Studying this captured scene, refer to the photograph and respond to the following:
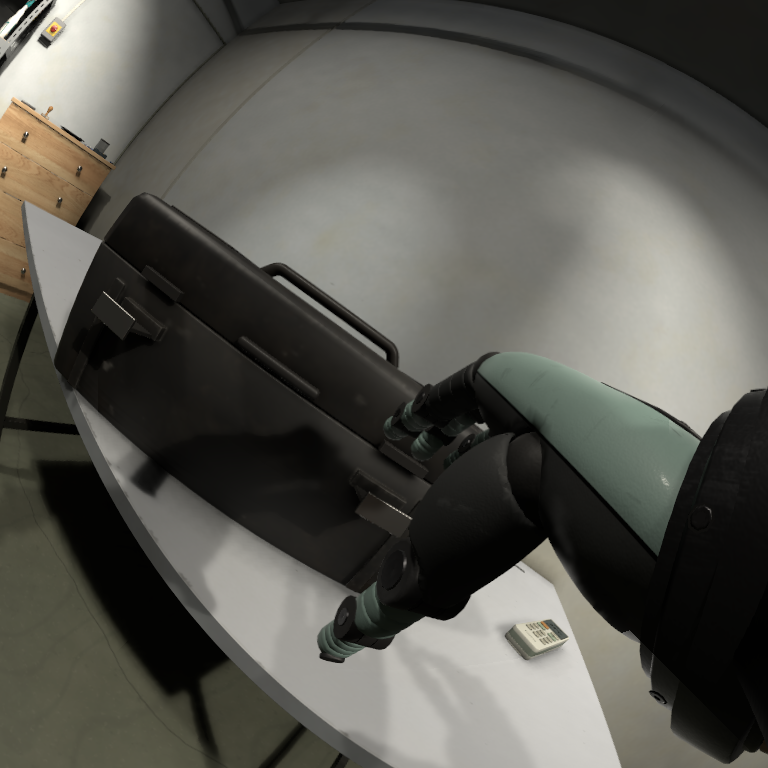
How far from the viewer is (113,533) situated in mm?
861

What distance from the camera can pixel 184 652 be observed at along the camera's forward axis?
68.5 centimetres

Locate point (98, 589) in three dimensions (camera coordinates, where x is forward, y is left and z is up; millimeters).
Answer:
(652, 766, -551)

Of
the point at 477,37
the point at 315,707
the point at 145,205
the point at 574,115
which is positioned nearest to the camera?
the point at 315,707

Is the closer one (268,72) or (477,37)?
(477,37)

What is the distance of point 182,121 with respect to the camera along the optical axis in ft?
4.835

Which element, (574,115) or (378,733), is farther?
(574,115)

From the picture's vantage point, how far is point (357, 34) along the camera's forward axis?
121.5 centimetres

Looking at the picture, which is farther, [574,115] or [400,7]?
[400,7]

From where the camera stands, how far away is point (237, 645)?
16.1 cm

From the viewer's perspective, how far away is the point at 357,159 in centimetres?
104.4

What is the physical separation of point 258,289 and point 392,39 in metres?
1.764

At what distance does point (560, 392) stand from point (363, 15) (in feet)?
7.637

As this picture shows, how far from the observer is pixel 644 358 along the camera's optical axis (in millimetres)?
727

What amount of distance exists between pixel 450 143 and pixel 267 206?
648mm

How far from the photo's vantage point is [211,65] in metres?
1.574

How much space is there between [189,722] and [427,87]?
6.736 ft

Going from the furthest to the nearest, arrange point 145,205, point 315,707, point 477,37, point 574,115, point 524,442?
point 477,37 → point 574,115 → point 145,205 → point 315,707 → point 524,442

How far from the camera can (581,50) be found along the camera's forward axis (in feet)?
2.893

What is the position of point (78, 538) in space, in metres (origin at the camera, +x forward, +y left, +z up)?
(0.732, 0.894, -0.452)

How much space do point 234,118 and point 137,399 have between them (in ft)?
5.703

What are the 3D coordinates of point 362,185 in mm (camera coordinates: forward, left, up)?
(1019, 67, 618)

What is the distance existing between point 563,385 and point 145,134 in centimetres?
273.2
